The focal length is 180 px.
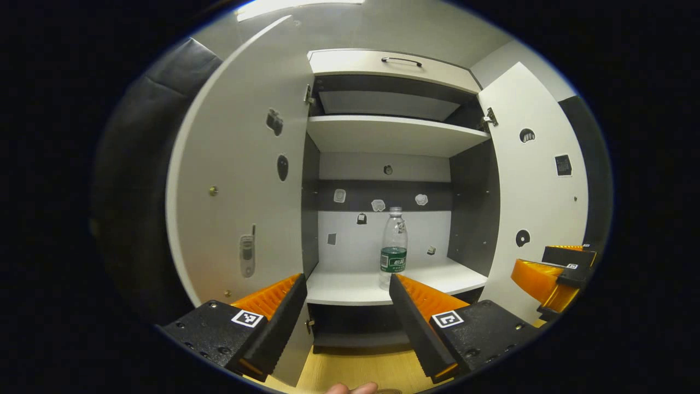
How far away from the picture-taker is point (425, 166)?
592mm

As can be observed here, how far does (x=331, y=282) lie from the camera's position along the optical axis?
1.379 feet

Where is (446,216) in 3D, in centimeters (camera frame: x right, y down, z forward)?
(36.9, 7.1, 58.6)

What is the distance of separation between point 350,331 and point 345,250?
0.32 metres

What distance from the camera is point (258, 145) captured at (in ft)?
0.51

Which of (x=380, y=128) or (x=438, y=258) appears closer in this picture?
(x=380, y=128)

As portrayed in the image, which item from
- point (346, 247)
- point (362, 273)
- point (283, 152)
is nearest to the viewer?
point (283, 152)

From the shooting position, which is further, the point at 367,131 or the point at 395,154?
the point at 395,154

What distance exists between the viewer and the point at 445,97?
1.303ft

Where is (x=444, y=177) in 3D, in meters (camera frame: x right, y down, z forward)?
(0.363, -0.098, 0.591)

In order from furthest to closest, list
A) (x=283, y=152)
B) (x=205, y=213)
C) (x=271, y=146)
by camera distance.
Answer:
(x=283, y=152) → (x=271, y=146) → (x=205, y=213)

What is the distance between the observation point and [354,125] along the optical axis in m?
0.38

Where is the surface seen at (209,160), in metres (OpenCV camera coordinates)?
(-0.095, -0.030, 0.088)

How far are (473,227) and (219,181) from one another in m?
0.60

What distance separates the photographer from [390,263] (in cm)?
36.0

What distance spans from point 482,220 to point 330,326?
583 mm

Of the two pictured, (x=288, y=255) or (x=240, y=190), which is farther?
(x=288, y=255)

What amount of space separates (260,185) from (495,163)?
0.52 meters

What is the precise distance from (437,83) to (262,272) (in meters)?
0.60

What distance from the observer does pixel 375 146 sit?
527 millimetres

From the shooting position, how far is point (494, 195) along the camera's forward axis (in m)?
0.34

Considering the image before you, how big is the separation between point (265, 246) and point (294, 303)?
0.09 metres

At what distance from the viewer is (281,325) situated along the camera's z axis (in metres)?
0.07
